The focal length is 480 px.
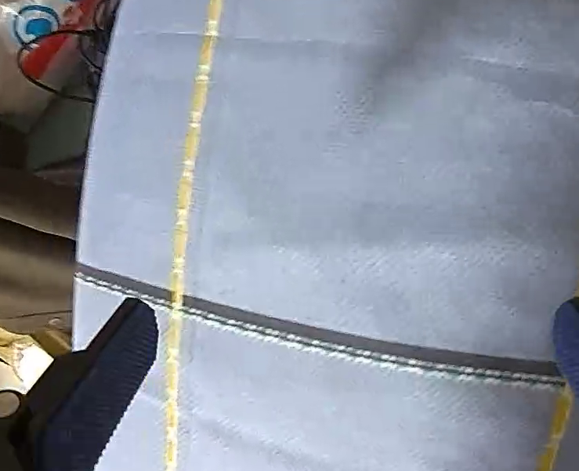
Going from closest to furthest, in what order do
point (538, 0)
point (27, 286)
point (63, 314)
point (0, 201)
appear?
1. point (538, 0)
2. point (0, 201)
3. point (27, 286)
4. point (63, 314)

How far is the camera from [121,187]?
0.225 m

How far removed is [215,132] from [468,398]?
0.479ft

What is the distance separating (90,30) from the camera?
0.485 meters

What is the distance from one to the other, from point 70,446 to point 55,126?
0.579 metres

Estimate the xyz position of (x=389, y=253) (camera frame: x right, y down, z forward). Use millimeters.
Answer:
(35, 7, 171)

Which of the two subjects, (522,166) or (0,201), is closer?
(522,166)

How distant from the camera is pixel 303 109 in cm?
18.2

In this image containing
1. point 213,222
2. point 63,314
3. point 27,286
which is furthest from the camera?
point 63,314

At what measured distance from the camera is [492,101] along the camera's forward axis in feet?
0.499

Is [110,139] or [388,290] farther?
[110,139]

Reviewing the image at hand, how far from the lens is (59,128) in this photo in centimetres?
55.8

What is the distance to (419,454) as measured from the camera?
0.550ft

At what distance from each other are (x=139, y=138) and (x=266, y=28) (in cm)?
8.0

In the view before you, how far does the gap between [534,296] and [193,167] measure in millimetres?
146

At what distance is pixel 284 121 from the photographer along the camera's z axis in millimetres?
186

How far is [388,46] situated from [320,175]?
0.181 ft

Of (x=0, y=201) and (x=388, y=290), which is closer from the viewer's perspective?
(x=388, y=290)

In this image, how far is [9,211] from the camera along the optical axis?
46.2 centimetres

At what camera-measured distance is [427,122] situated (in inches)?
6.40

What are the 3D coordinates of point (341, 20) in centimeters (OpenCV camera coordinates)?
(1.9, -8.3, 17.4)

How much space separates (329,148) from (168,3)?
11.5cm

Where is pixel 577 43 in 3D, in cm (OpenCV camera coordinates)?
(10.0, -6.6, 13.7)
